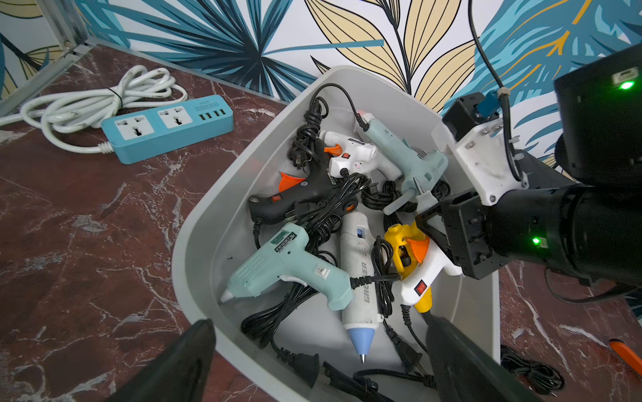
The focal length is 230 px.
A vertical partition drawn in the image halfway between the plug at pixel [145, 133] and the white glue gun at pixel [366, 154] splits the picture in two. Which part holds the white glue gun at pixel [366, 154]: right or left?
Options: right | left
right

If each object's y is its pixel distance from the top edge of the image, which is farther from zero, the hot melt glue gun at pixel [282, 260] or the plug?
Options: the plug | the hot melt glue gun
the hot melt glue gun

If the picture were rotated 90 degrees to the right, would the plug sit below or above the white glue gun at pixel [366, 154]?
Options: above | below
above

If pixels are streamed from the bottom row upward, does the hot melt glue gun at pixel [282, 260] arrive after the plug?
Options: no | yes
no

For the white glue gun at pixel [366, 154] and the hot melt glue gun at pixel [282, 260] to be equally far from the camera by moving only the hot melt glue gun at pixel [282, 260], should the hot melt glue gun at pixel [282, 260] go toward the camera or away from the camera?
Options: away from the camera | toward the camera
away from the camera

